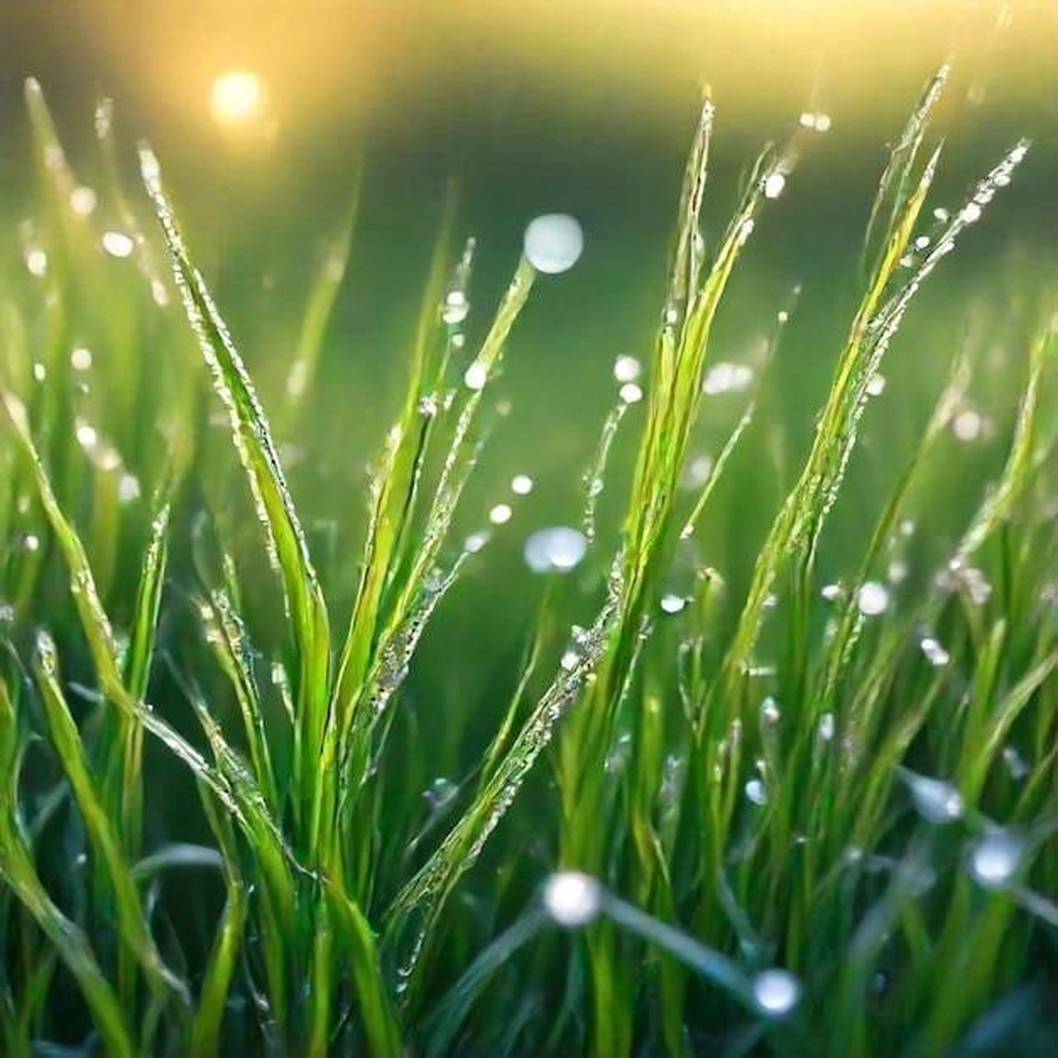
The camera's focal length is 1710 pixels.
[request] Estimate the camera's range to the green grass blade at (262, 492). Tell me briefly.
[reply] 14.9 cm from the camera.
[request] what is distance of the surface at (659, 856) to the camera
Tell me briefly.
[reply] It's 15.7 cm away.
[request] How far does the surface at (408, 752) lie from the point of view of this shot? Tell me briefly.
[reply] Roughly 15.6 cm.
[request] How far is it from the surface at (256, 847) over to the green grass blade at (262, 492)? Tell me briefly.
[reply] 3.2 cm or so.
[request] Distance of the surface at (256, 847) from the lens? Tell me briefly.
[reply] I'd estimate 15.3 cm.
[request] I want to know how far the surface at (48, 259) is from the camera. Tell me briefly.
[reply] It's about 15.3 cm away.
